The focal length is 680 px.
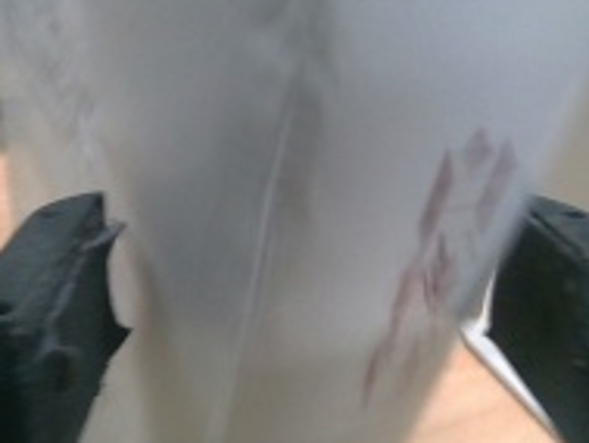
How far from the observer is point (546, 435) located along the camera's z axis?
0.874ft

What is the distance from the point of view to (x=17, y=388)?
67 mm

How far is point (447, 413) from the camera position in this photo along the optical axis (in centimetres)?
26.6

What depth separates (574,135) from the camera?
216 mm

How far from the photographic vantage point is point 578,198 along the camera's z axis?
222 millimetres

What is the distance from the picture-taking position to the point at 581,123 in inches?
8.40

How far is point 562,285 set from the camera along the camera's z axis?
8.6cm

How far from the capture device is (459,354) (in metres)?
0.289
